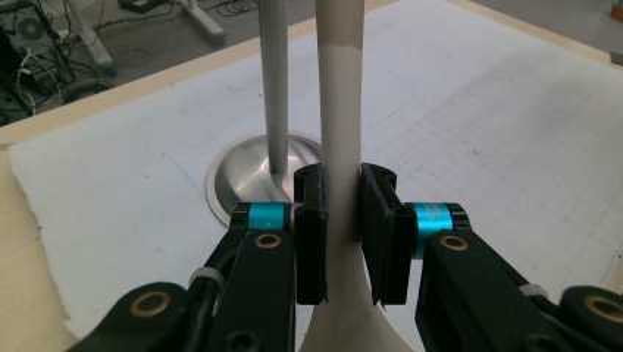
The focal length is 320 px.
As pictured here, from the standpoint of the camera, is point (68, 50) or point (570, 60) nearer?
point (570, 60)

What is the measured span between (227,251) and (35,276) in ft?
0.953

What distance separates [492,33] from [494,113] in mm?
265

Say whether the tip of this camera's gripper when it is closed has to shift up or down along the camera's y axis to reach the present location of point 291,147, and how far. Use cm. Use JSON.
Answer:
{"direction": "up", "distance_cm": 4.0}

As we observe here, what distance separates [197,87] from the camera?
436 mm

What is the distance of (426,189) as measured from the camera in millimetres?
342

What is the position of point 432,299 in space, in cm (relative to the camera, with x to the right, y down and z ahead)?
(2.6, 2.7, 6.8)

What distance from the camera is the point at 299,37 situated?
55.0 cm

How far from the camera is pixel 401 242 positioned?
0.075 metres

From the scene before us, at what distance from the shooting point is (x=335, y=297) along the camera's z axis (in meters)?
0.107

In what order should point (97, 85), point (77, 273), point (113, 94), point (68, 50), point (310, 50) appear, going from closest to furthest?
1. point (77, 273)
2. point (113, 94)
3. point (310, 50)
4. point (97, 85)
5. point (68, 50)

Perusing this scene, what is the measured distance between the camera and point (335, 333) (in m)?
0.108

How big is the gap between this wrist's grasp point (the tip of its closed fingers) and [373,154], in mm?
267

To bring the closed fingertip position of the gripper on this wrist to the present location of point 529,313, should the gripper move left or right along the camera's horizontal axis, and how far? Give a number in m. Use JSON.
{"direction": "right", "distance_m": 0.024}

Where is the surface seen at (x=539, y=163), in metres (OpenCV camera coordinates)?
(0.273, -0.015, 0.378)

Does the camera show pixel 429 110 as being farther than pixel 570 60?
No

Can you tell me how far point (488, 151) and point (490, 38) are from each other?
317 millimetres

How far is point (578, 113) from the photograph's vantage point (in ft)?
1.474

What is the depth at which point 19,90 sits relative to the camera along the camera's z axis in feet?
4.127

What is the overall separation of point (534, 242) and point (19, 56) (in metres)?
1.735

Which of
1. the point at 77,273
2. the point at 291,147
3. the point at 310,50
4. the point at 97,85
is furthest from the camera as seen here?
the point at 97,85

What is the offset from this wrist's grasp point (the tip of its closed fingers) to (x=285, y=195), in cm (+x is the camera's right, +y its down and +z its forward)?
(-3.6, 1.3, 20.6)

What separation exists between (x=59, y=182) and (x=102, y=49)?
1.537m

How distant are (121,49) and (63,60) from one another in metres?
0.346

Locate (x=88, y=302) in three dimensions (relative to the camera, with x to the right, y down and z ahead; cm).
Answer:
(-17.7, 10.1, 25.1)

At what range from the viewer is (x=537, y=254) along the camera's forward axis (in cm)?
29.8

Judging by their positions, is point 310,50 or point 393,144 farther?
point 310,50
